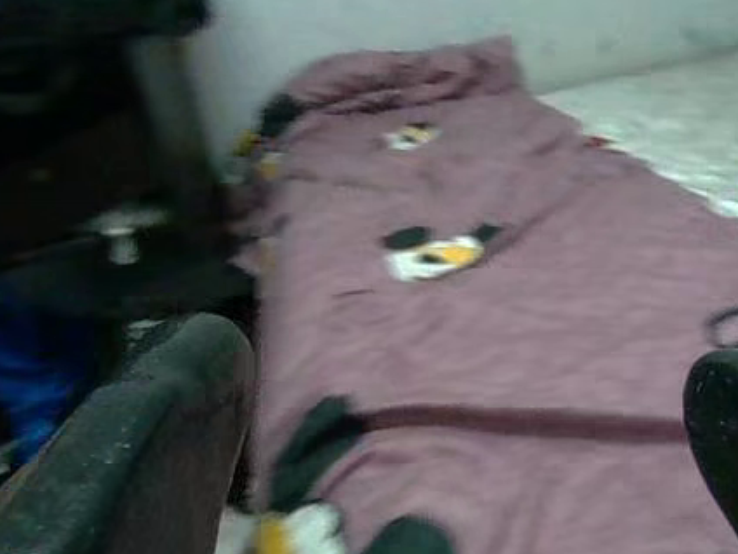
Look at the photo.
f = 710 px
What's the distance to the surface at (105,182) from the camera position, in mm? ~1034 millimeters
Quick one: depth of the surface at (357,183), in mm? ~942 millimeters
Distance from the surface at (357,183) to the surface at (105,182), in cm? ~36.5 centimeters
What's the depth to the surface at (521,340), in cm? ~49.4 centimeters
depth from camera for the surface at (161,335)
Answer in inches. ~3.5 inches
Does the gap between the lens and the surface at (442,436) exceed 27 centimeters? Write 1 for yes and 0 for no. 1
